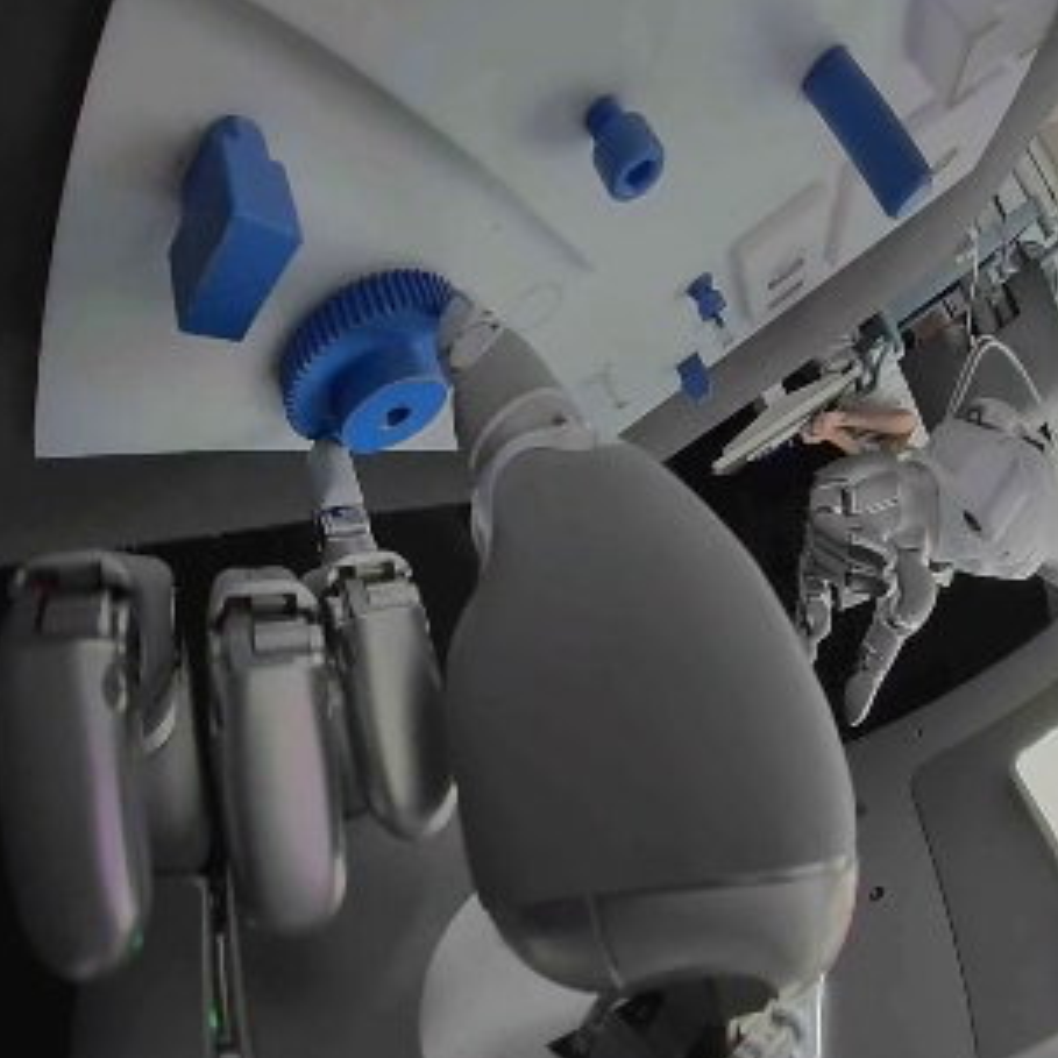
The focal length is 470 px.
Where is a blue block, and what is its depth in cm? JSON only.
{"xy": [228, 225], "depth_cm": 5.5}
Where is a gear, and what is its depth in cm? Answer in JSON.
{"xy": [368, 361], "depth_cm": 12.1}
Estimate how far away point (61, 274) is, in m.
0.066
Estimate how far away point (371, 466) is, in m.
0.236
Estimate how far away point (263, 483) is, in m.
0.199
